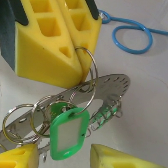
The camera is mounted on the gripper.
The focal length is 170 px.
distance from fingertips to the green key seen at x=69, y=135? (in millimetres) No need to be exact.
12
